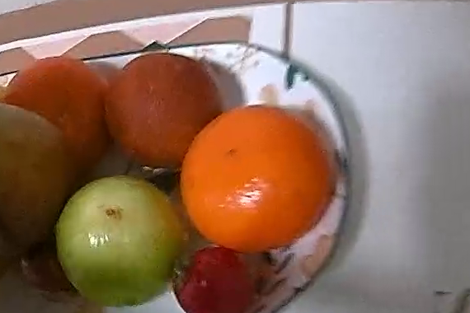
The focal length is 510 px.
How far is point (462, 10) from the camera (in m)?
0.259
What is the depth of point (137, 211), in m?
0.186
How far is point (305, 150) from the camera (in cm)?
18.8
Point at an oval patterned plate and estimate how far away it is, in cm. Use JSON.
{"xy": [251, 73], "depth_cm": 24.8}
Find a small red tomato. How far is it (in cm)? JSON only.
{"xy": [214, 289], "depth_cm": 19.0}
